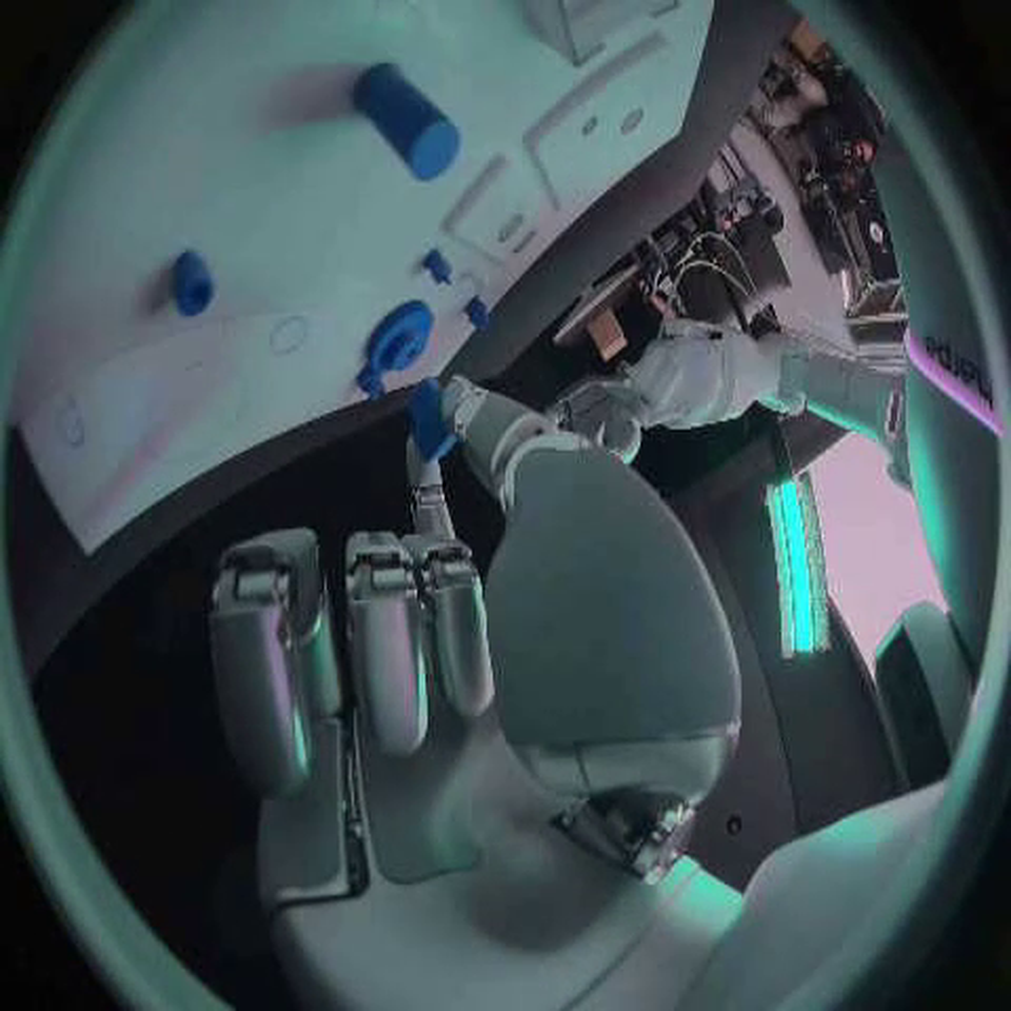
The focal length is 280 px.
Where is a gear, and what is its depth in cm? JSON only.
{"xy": [397, 340], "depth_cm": 19.7}
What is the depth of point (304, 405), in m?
0.18
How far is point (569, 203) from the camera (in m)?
0.20
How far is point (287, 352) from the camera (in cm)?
12.9
